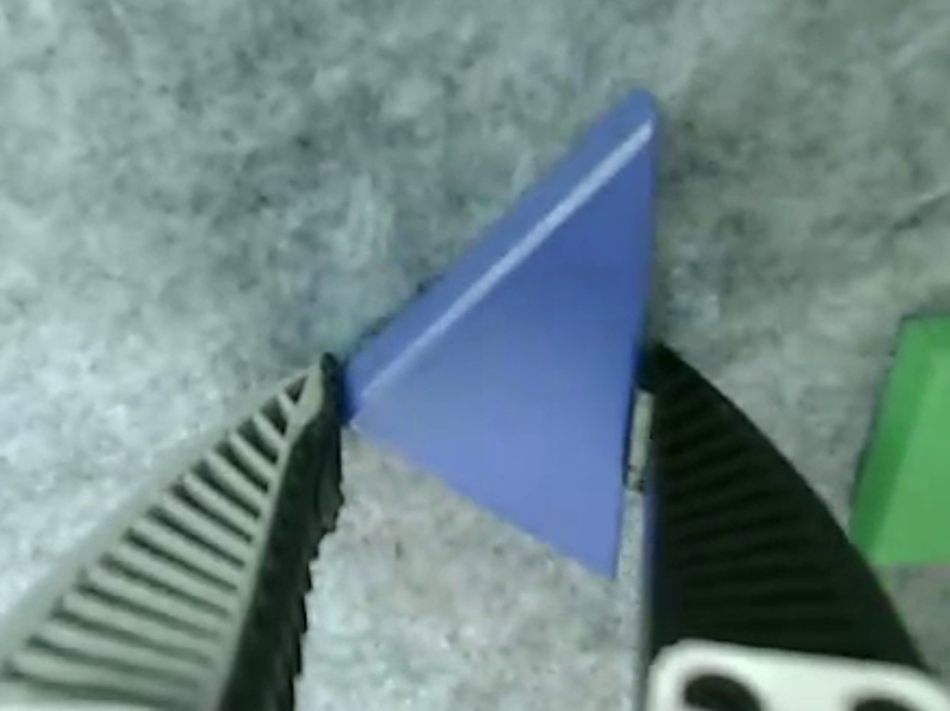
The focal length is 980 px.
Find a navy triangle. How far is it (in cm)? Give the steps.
Position in the image: (522, 364)
Edge pixels: (402, 307), (642, 336)
Size in pixels = sqrt((642 - 402)^2 + (336 - 307)^2) = 242 px
Real size ≈ 2.7 cm
Depth = focal length * real size / size in pixels = 980 * 2.7 / 242 = 10.9 cm
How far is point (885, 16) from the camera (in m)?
0.099
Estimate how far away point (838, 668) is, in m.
0.076
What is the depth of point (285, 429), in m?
0.107
